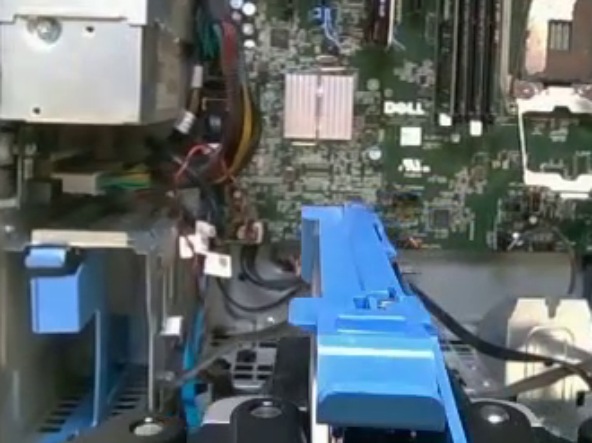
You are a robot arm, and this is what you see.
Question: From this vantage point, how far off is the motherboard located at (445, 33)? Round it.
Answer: 18 inches

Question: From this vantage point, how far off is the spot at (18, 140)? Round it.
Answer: 13 inches

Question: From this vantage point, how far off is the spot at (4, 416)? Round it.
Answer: 14 inches

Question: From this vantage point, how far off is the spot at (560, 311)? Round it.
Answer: 16 inches

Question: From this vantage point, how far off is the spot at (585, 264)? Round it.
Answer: 20 inches

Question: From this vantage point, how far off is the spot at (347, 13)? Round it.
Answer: 18 inches

